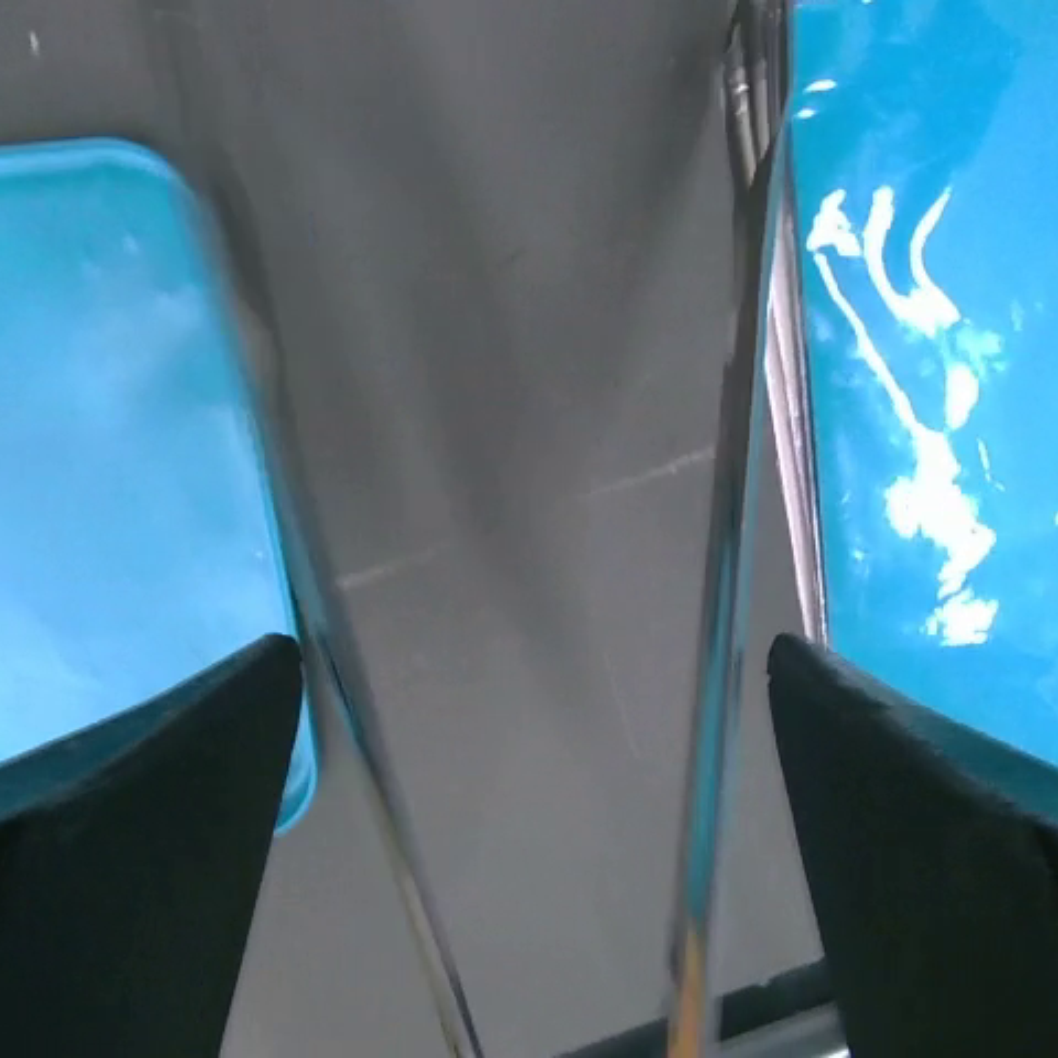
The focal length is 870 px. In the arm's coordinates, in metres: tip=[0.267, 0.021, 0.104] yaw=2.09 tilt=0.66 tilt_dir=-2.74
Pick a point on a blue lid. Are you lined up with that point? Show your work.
Blue lid: at (62, 527)
Going straight down, the gripper lands at: (508, 537)
Error right in the picture ≈ -0.117 m
Error up in the picture ≈ 0.005 m
Picture right, in the arm's axes = (cos(yaw), sin(yaw)) = (cos(2.09), sin(2.09)) = (-0.496, 0.868)
Picture up, in the arm's axes = (-sin(yaw), cos(yaw)) = (-0.868, -0.496)
Move = error right × picture right + error up × picture up = -0.117 × (-0.496, 0.868) + 0.005 × (-0.868, -0.496) = (0.054, -0.104) m
Goal = tip + move = (0.267, 0.021) + (0.054, -0.104) = (0.321, -0.083) m
Length of the move = √(0.054² + (-0.104)²) = 0.117 m
Lined up (within 0.02 m)? 0.117 ≥ 0.02, so no
